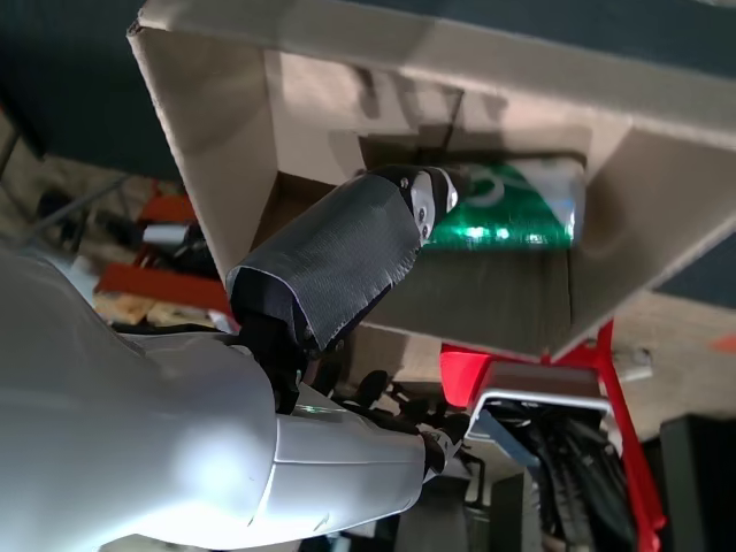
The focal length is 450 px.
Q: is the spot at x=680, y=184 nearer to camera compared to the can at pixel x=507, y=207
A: Yep
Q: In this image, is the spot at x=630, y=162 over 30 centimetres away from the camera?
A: Nope
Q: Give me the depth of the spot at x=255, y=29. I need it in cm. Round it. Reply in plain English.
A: The camera sees the spot at x=255, y=29 at a depth of 15 centimetres.
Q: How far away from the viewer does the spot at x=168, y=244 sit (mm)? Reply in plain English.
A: Along the camera's viewing axis, the spot at x=168, y=244 is 1405 millimetres out.
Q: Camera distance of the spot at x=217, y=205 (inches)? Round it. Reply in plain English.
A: The depth of the spot at x=217, y=205 is 9 inches.
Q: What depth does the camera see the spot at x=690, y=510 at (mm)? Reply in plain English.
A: Seen from the camera, the spot at x=690, y=510 lies at a depth of 2230 millimetres.
